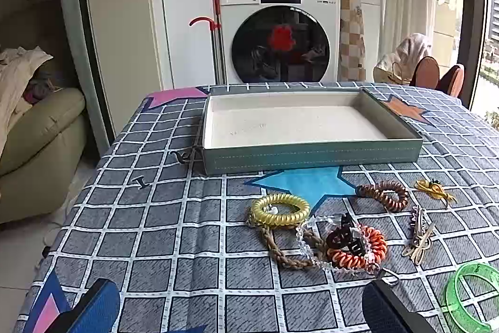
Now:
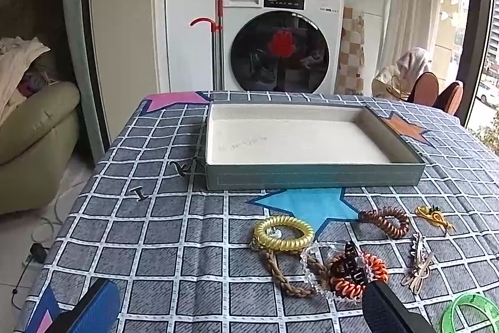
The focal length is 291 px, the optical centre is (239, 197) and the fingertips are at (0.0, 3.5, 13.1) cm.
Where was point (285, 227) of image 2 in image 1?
[282, 204]
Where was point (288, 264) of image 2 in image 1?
[284, 239]
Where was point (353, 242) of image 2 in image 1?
[351, 215]
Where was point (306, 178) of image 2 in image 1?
[302, 158]
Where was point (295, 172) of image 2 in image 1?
[292, 152]
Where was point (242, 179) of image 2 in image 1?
[239, 162]
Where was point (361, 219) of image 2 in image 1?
[359, 194]
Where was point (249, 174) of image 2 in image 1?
[246, 156]
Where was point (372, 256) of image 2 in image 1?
[370, 227]
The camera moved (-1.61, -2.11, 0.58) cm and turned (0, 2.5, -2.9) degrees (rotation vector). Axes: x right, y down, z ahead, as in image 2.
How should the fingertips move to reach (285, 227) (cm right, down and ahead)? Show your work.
Same point in image 1: (282, 204)
Lens distortion: small
With the camera's turn undone = (282, 204) rotated by (0, -2.5, 2.9) degrees = (269, 206)
Disparity in y = 206 - 227 = -21 px
Pixels from centre = 206 - 197 = 9 px
Depth = (focal length * move down - pixels from centre * move ahead) / disparity = (291 * (-2.11) - 9 * 0.58) / (-21) = (-614.01 - 5.22) / (-21) = -619.23 / (-21) = 29.5 cm
Right of the camera = (x - centre x) * depth / focal length = (285 - 239) * 29.5 / 291 = 4.7 cm
Down from the camera = (y - centre y) * depth / focal length = (227 - 197) * 29.5 / 291 = 3.0 cm
From the fingertips = (right, down, depth) - fingertips = (4.7, 3.0, 29.5) - (0.0, 3.5, 13.1) = (4.7, -0.5, 16.4) cm
Between the fingers? no
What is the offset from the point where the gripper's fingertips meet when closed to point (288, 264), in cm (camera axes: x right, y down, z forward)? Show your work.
Same point in image 1: (284, 239)
Lens distortion: too large to triangulate
Depth by eye ≈ 25.7 cm
Right of the camera ≈ 4.4 cm
Down from the camera ≈ 6.1 cm
From the fingertips = (right, down, depth) - fingertips = (4.4, 6.1, 25.7) - (0.0, 3.5, 13.1) = (4.4, 2.6, 12.6) cm
Between the fingers? no
